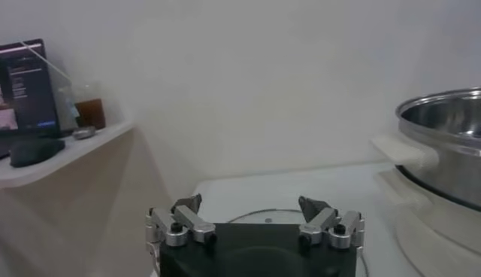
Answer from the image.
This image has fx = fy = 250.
Of the two, the laptop and the white side handle at (408, 153), the farther is the laptop.
Tip to tip, the white side handle at (408, 153) measures about 8 centimetres.
